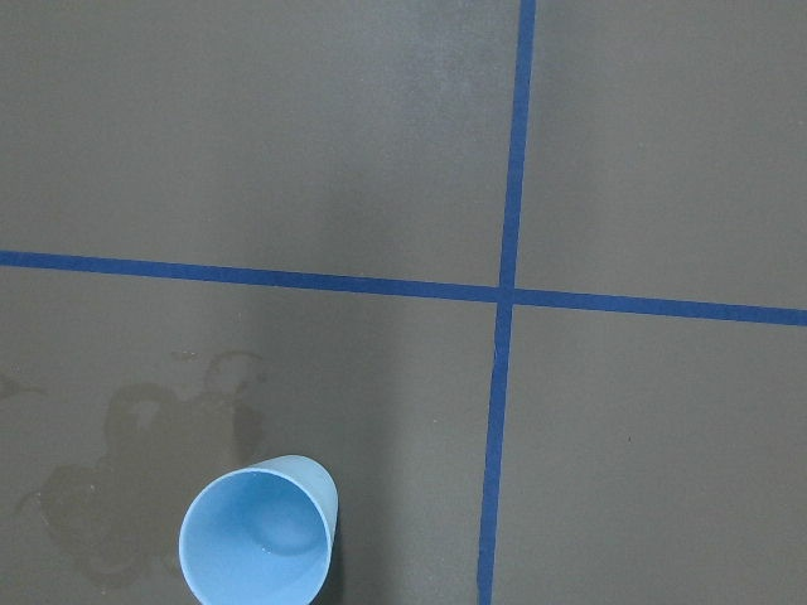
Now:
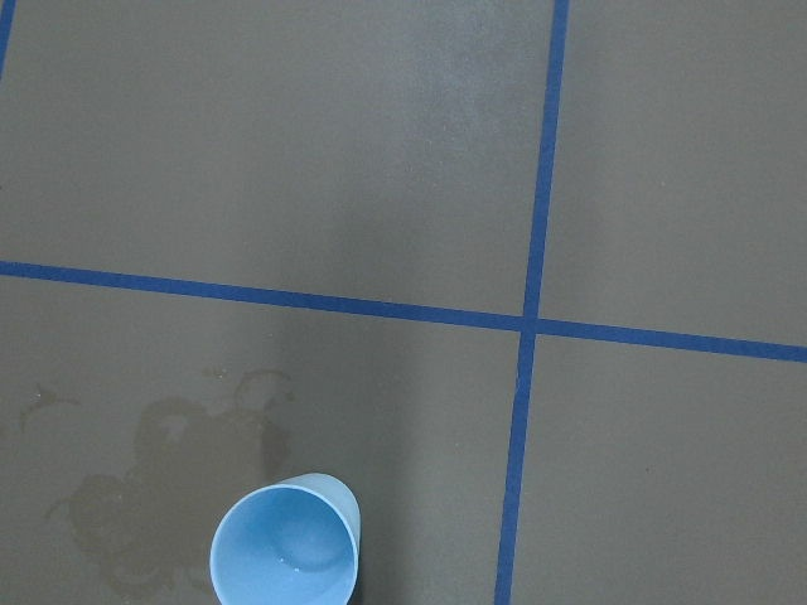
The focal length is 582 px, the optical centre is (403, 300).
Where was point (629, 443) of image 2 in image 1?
[612, 413]
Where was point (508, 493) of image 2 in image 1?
[489, 468]
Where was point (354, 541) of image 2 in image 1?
[328, 523]
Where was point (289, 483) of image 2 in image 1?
[258, 466]
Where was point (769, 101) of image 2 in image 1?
[751, 53]
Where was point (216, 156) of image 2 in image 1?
[175, 130]
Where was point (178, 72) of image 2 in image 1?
[131, 42]
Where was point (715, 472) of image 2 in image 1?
[700, 439]
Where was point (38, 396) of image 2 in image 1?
[2, 386]
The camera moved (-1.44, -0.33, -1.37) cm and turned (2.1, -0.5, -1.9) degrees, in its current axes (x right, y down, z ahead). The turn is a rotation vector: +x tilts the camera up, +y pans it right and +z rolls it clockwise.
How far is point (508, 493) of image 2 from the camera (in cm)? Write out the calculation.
In image 1: (489, 468)
Lens distortion: small
Without the rotation = (489, 468) rotated by (-2.1, 0.5, 1.9) degrees = (489, 494)
Disparity in x = 489 - 508 = -19 px
Pixels from centre = 489 - 403 = 86 px
Depth = (focal length * move right - pixels from centre * move ahead) / disparity = (582 * (-1.44) - 86 * (-1.37)) / (-19) = (-838.08 - (-117.82)) / (-19) = -720.26 / (-19) = 37.9 cm
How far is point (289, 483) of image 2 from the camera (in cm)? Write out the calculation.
In image 1: (258, 466)
Lens distortion: small
Without the rotation = (258, 466) rotated by (-2.1, 0.5, 1.9) degrees = (256, 484)
Disparity in x = 256 - 289 = -33 px
Pixels from centre = 256 - 403 = -147 px
Depth = (focal length * move right - pixels from centre * move ahead) / disparity = (582 * (-1.44) - (-147) * (-1.37)) / (-33) = (-838.08 - 201.39) / (-33) = -1039.47 / (-33) = 31.5 cm
